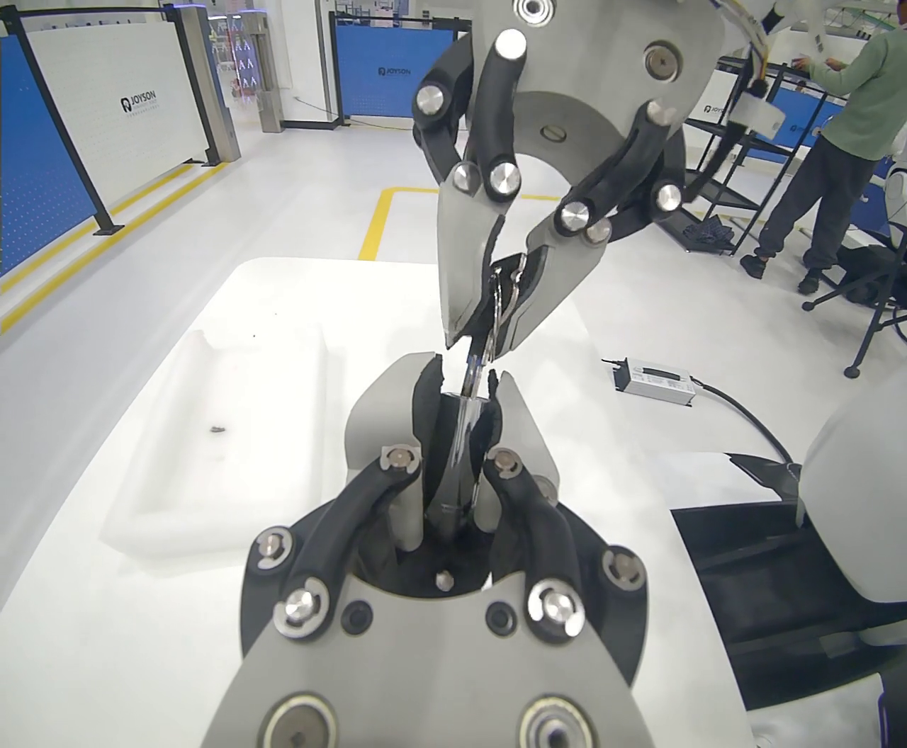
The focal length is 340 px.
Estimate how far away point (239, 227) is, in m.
2.143
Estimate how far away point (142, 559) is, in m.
0.273
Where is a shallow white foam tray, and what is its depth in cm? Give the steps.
Position in the image: (200, 486)
Edge pixels: (140, 439), (321, 447)
Size in pixels = √((321 − 140)² + (447 − 439)²) = 181 px
Physical size ≈ 16.9 cm
Distance from the camera = focal length × physical size / size in pixels = 340 × 16.9 / 181 = 31.7 cm
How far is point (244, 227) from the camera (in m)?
2.149
